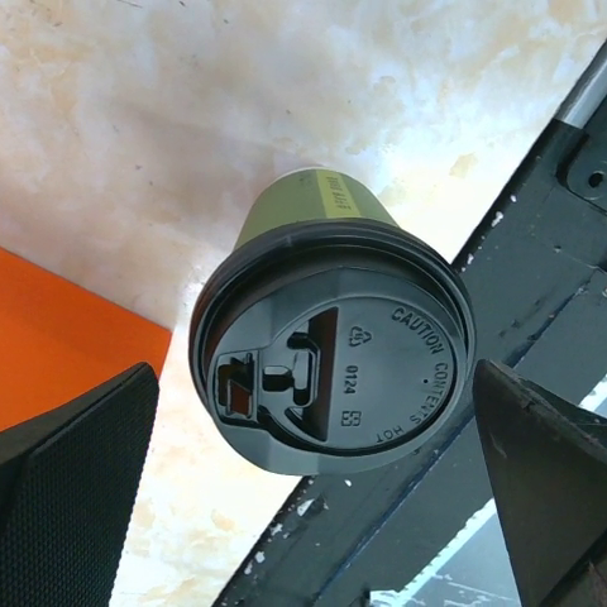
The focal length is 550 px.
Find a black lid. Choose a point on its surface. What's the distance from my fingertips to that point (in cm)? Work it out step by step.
Where the fingertips would meet: pixel (314, 374), depth ~ 14.9 cm
Black lid: pixel (334, 331), depth ~ 14.3 cm
Ahead = object depth - fingertip depth = 14.3 - 14.9 = -0.6 cm
Right of the fingertips ~ 0.5 cm
Down from the fingertips ~ -1.2 cm
Straight-line distance = sqrt(ahead**2 + right**2 + down**2) = sqrt((-0.6)**2 + 0.5**2 + (-1.2)**2) = 1.4 cm
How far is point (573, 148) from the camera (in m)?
0.25
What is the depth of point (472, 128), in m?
0.24
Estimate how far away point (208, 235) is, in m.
0.27
